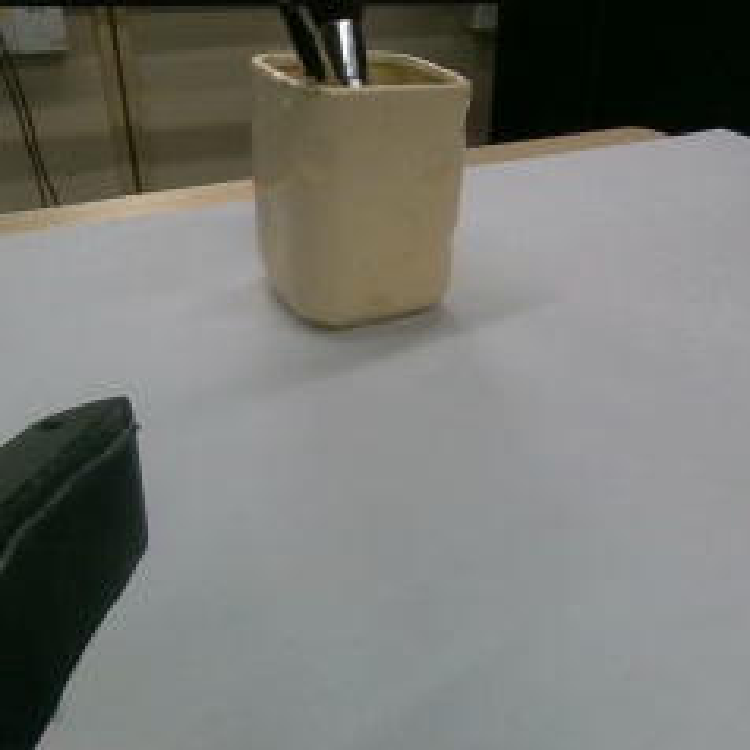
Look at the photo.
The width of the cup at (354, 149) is 9.2 centimeters.
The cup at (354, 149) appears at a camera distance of 27.2 centimeters.
